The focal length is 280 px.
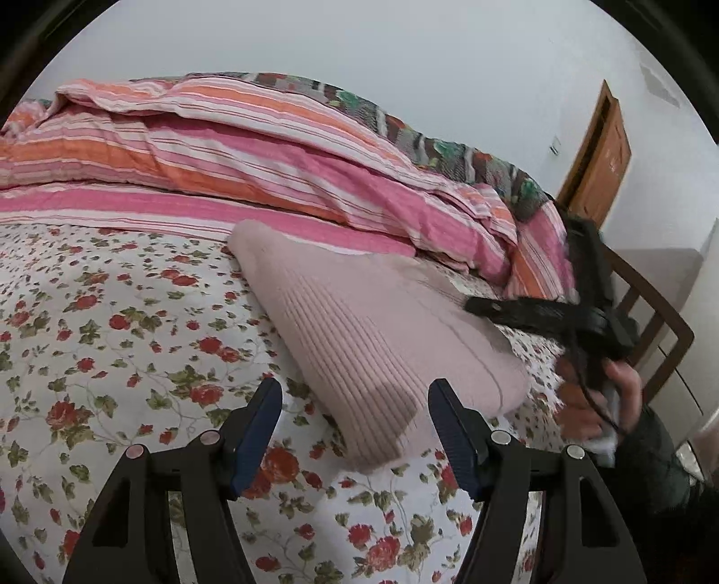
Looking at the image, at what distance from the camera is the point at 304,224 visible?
41.8 cm

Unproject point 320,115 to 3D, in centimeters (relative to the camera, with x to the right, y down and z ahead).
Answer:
(-5.9, -33.1, 37.6)

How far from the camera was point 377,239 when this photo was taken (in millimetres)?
494

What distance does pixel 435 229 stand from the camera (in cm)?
51.4

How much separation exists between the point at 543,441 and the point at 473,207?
0.504 m

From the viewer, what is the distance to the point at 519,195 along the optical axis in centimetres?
61.1

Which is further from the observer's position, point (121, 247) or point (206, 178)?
point (206, 178)

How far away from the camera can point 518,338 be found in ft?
1.398

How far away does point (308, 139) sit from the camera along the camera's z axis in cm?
35.2

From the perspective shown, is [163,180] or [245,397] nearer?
[245,397]

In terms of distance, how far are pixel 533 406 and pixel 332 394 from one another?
249 mm

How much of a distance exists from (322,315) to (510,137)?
3.718 ft

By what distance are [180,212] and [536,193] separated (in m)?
0.792

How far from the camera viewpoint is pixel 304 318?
0.191 m

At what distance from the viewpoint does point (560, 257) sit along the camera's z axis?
532mm

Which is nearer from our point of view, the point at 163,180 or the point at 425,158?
the point at 163,180

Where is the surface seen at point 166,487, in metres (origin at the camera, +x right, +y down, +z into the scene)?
(-0.057, 0.053, 0.057)

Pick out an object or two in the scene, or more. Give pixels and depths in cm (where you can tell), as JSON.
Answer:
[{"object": "wooden chair", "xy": [652, 315]}, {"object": "brown door", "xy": [598, 157]}, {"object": "pale pink ribbed knit garment", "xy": [373, 342], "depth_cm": 17.6}, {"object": "floral bedsheet", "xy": [104, 342]}]
